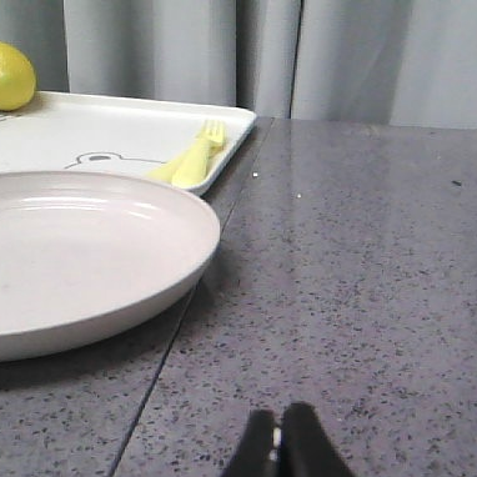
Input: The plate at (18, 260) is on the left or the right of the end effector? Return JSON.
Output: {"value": "left"}
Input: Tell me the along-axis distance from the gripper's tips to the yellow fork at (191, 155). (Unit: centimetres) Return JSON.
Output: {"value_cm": 37.9}
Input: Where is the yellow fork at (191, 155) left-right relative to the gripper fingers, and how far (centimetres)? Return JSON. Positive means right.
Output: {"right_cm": -6.7}
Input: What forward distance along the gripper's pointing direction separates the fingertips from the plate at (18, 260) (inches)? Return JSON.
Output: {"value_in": 8.6}
